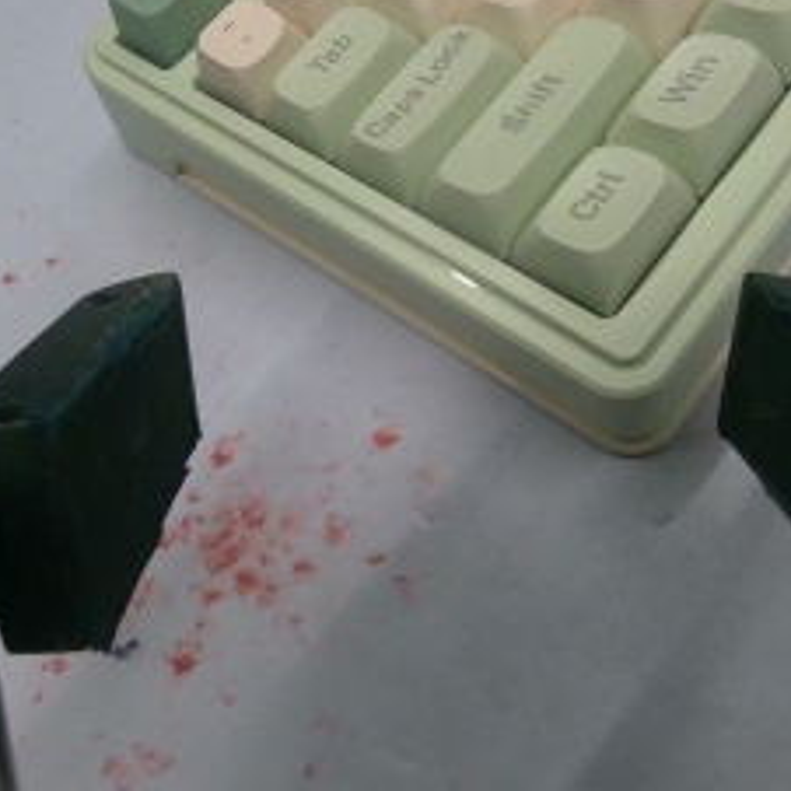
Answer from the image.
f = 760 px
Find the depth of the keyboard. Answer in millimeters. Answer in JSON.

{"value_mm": 113}

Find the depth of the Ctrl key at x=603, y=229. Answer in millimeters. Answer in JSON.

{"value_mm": 104}

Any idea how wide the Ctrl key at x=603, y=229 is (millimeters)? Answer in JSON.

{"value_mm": 23}

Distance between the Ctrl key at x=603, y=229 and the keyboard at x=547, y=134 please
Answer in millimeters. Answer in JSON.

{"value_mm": 19}

